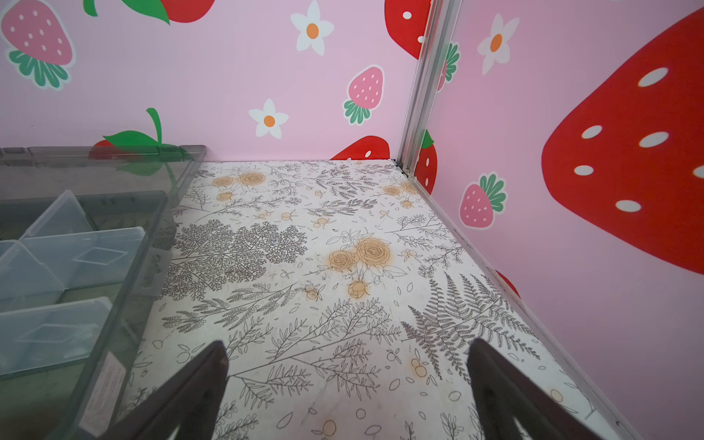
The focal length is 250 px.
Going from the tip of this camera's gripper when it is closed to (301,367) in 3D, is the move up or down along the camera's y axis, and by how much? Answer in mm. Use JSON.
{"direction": "down", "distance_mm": 58}

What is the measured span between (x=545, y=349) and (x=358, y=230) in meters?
0.211

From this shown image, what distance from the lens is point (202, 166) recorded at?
39.4 centimetres

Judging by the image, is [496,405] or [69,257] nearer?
[496,405]

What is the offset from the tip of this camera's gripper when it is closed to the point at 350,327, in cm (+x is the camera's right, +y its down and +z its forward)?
(0.4, 4.2, 12.2)

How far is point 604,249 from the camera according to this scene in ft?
0.741

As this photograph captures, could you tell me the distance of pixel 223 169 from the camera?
393 millimetres

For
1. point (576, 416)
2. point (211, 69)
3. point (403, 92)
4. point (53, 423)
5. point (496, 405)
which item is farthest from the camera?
point (403, 92)

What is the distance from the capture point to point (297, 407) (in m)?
0.168

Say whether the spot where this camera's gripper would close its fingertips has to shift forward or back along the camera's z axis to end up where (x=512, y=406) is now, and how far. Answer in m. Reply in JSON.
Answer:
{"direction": "back", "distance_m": 0.024}

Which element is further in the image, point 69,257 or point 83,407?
point 69,257

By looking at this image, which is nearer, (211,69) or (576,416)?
(576,416)

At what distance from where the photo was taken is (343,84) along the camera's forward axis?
433mm

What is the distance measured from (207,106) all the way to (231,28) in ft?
0.374

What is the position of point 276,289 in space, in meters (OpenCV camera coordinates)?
(-0.068, 0.068, 0.237)

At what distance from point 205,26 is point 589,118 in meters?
0.470

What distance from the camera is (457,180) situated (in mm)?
410

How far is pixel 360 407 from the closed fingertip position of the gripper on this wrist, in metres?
0.109

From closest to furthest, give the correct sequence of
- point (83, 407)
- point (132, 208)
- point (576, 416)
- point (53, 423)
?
point (83, 407) → point (53, 423) → point (576, 416) → point (132, 208)

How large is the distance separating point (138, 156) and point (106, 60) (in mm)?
124

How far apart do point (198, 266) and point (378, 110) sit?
388mm

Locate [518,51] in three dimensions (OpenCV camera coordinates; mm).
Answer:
(203, -181, 293)

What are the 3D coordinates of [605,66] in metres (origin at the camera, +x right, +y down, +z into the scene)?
(0.226, -0.122, 0.217)

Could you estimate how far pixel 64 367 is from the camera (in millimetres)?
169

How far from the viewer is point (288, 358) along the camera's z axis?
192mm

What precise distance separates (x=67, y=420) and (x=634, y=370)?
391 millimetres

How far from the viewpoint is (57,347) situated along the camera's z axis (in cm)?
15.9
